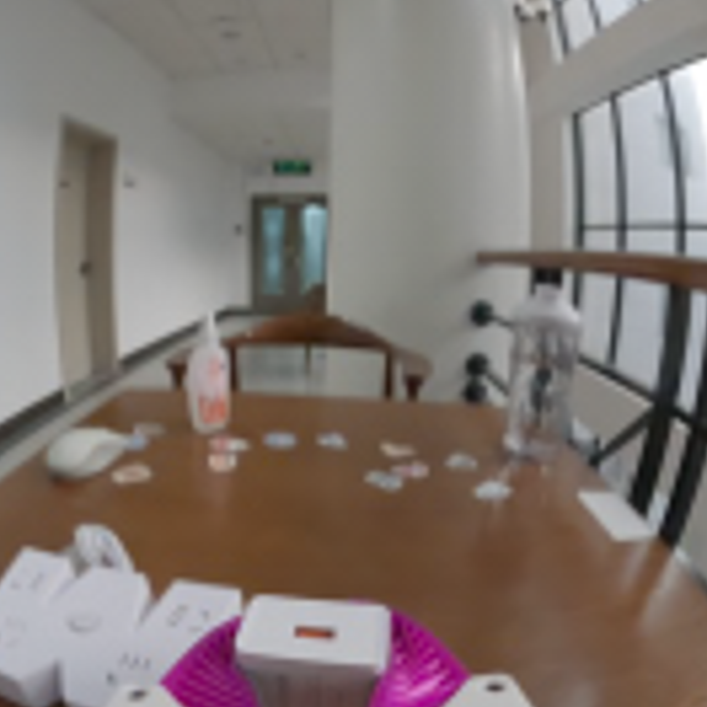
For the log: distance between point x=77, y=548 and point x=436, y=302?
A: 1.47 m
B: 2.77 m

A

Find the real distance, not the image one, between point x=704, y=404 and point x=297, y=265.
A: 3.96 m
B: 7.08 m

B

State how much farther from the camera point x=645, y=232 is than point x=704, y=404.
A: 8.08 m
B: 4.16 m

B

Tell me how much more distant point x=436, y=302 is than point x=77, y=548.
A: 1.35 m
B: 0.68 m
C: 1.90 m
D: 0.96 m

A

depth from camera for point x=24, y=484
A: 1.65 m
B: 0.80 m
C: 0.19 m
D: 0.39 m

D

